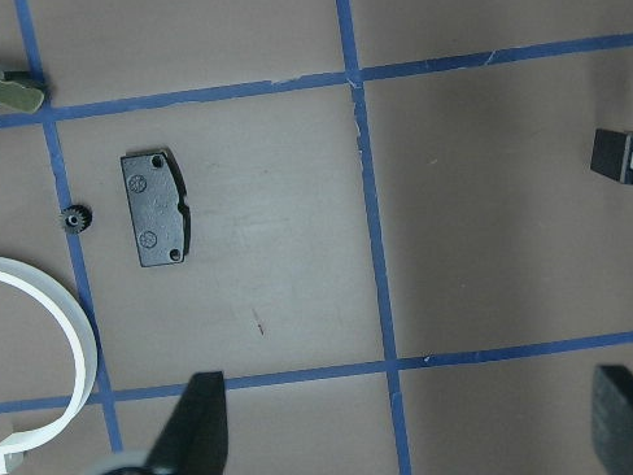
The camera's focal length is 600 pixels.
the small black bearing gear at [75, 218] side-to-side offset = Left by 9.3 inches.
